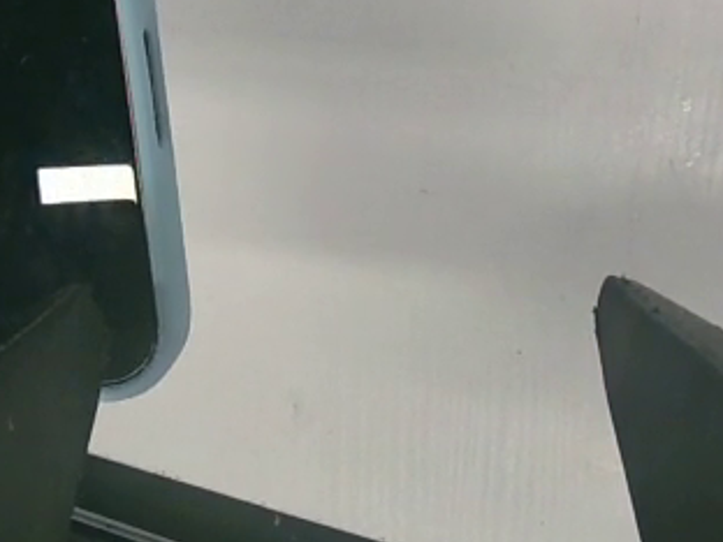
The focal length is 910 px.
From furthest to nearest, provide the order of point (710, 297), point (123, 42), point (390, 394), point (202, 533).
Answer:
point (202, 533) → point (390, 394) → point (710, 297) → point (123, 42)

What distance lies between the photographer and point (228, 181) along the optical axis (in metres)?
0.361

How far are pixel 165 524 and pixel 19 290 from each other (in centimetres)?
26.6

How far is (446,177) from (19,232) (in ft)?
0.633

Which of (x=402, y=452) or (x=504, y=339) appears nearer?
(x=504, y=339)

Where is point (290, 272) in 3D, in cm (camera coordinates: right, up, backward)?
(-2.8, 0.0, -35.3)

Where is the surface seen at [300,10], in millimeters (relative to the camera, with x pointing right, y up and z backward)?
(-24, 100, -338)

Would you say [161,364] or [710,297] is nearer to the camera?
[161,364]

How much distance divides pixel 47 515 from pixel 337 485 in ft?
0.779

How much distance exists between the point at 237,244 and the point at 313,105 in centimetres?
6.5

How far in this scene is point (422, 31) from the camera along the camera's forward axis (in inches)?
12.50

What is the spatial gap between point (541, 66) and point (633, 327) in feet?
0.611

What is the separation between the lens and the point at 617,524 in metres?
0.308

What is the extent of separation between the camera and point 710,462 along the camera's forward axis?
0.106 m

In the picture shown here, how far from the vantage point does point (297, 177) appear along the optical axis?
347 millimetres

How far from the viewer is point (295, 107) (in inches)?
13.53

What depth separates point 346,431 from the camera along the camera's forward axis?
13.77 inches

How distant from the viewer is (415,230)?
328mm

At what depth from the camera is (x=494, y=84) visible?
308mm

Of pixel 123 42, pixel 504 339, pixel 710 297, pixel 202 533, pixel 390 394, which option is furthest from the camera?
pixel 202 533

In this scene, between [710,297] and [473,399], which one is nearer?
[710,297]

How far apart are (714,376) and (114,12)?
100 millimetres

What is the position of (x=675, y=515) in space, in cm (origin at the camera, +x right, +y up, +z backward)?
(4.0, -3.1, -11.8)
